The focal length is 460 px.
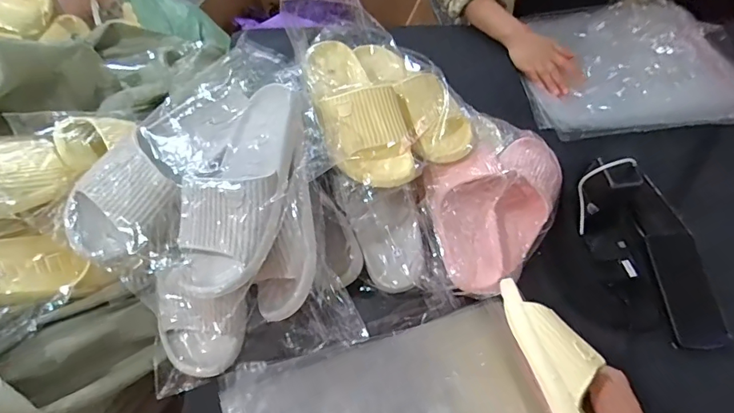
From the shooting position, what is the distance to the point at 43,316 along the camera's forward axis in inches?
21.02

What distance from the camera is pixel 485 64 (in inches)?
39.56

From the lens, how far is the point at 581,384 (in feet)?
1.332

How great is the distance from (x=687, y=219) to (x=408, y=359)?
1.921 feet

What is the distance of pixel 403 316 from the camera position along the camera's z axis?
2.106 feet

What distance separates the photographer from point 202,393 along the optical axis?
569mm

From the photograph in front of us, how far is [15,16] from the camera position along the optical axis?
0.978 meters

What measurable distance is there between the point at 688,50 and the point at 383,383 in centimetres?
85.8

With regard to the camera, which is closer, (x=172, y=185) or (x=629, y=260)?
(x=172, y=185)

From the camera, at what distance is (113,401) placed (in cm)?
64.3

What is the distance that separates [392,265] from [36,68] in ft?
1.957

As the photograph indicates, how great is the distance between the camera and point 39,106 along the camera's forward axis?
26.94 inches

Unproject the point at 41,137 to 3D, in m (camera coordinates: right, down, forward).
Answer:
(-0.427, -0.091, 0.598)

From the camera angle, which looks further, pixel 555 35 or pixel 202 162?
pixel 555 35

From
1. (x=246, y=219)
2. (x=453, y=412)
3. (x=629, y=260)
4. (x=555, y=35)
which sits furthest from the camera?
(x=555, y=35)

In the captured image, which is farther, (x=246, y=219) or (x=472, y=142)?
(x=472, y=142)

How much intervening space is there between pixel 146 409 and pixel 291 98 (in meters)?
0.520

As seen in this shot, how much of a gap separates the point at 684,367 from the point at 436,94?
50.6 centimetres

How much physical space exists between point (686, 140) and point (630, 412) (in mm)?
603

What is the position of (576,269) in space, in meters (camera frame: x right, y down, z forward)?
(0.307, 0.093, 0.669)

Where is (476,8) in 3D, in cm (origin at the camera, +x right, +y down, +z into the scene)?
(24.2, -43.5, 100.3)

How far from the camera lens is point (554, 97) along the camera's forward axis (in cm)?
87.5

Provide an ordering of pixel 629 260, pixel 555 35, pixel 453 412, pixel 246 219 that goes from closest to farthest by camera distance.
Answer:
pixel 246 219
pixel 453 412
pixel 629 260
pixel 555 35
